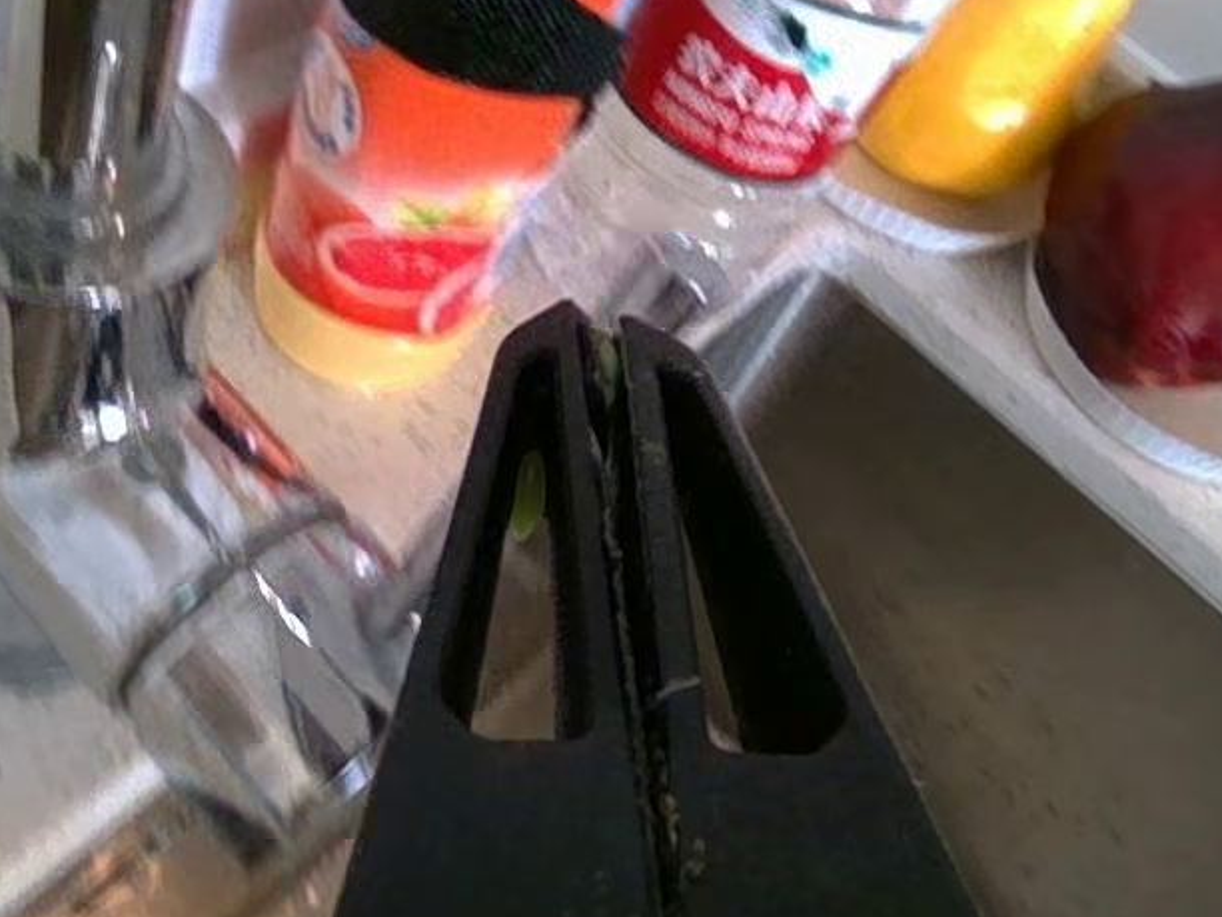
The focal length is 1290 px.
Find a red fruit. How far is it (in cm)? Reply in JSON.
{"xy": [1187, 224], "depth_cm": 33.9}
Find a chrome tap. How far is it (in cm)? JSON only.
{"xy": [122, 560], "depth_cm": 17.0}
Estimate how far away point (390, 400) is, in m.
0.284
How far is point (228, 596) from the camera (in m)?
0.170
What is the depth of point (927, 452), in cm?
39.9
